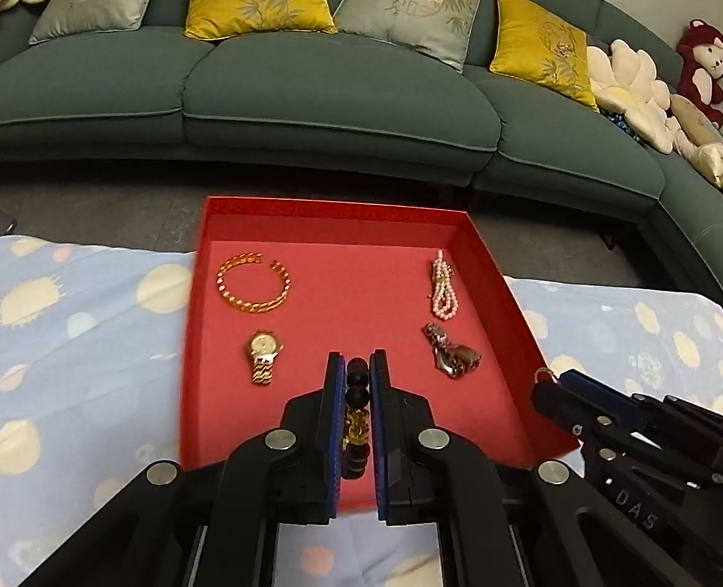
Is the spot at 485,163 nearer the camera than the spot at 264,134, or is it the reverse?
Looks like the spot at 264,134.

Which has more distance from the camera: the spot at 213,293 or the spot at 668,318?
My answer is the spot at 668,318.

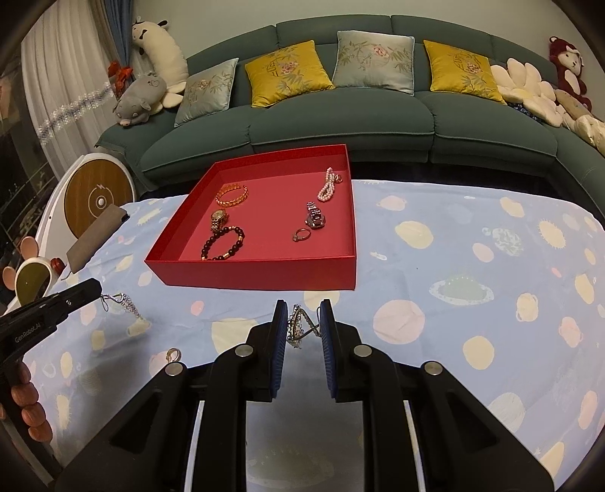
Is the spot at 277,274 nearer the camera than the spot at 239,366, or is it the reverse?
Looks like the spot at 239,366.

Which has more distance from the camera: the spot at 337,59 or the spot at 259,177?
My answer is the spot at 337,59.

